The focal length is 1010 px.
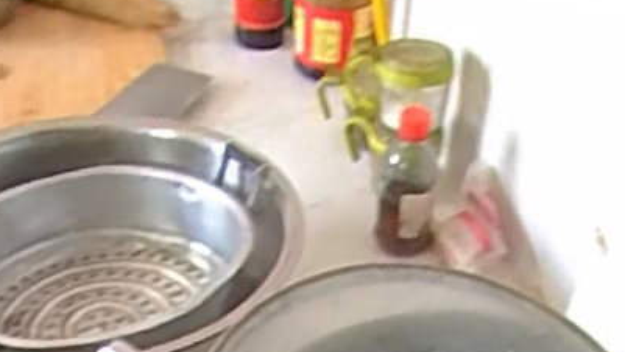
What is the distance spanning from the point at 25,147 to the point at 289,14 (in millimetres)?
576

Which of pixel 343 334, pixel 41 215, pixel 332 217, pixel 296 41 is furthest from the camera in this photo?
pixel 296 41

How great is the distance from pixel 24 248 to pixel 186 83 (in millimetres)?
478

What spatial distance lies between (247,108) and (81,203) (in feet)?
1.484

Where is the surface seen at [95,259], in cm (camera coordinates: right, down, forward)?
(-22.1, 8.5, 104.2)

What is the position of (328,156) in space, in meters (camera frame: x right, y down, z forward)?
(0.020, -0.025, 1.293)

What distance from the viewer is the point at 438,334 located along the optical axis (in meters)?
0.696

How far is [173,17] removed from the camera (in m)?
1.570

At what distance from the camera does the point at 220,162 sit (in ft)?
3.407

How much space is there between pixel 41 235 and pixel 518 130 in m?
0.503

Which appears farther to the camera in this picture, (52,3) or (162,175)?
(52,3)

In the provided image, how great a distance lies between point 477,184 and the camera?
1095mm

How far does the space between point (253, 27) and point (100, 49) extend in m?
0.232

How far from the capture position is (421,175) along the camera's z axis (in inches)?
41.60

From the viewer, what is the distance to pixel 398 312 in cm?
72.9

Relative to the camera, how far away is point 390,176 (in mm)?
1081

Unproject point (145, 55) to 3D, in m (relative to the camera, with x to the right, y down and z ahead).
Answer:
(-0.261, -0.189, 1.581)

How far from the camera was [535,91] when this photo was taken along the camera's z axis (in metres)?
1.059

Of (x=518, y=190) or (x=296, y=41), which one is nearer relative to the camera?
(x=518, y=190)

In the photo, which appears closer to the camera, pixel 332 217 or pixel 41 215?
pixel 41 215

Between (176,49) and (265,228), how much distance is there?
2.067 ft

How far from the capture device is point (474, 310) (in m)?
0.724

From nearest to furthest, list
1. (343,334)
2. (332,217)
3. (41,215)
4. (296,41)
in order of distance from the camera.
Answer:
1. (343,334)
2. (41,215)
3. (332,217)
4. (296,41)
